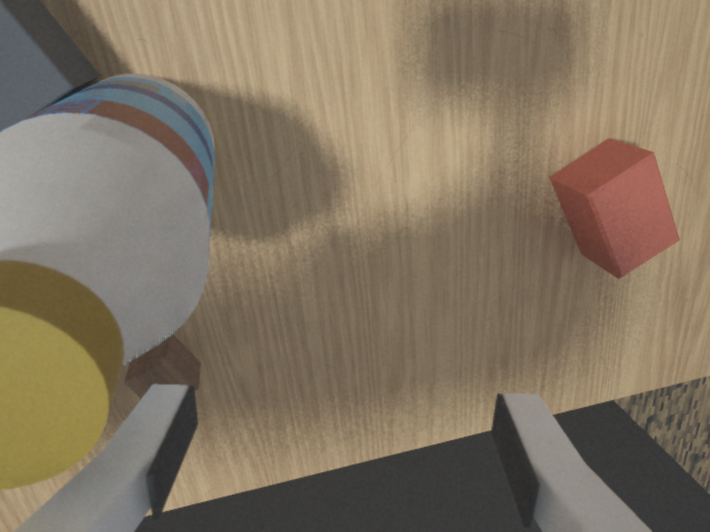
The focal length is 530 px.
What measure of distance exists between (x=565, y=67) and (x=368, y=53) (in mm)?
90

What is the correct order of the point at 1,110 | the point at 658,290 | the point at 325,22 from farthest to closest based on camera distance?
the point at 658,290, the point at 325,22, the point at 1,110

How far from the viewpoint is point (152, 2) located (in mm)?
191

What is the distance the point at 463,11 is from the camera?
0.707 ft

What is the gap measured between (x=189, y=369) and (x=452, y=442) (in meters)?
0.569

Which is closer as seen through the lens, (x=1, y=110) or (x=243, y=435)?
(x=1, y=110)

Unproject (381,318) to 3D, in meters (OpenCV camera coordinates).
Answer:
(0.013, 0.027, 0.268)

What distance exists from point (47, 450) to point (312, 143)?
17.1cm

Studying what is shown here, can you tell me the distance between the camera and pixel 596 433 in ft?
2.361

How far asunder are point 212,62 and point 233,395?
0.157 metres

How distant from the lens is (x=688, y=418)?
1.452 m

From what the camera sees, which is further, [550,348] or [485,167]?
[550,348]

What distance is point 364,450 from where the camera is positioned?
0.995ft

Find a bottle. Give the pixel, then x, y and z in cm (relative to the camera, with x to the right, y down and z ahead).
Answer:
(108, 231), at (-4.2, -0.6, 9.1)

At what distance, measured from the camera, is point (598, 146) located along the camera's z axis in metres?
0.252

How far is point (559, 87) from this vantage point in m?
0.238

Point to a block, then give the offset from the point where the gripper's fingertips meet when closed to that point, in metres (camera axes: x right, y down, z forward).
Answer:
(163, 367), offset (-0.080, 0.015, 0.120)

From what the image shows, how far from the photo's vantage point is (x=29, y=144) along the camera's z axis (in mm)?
97

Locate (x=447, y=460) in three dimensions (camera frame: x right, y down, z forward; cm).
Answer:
(12.3, 25.8, 70.4)
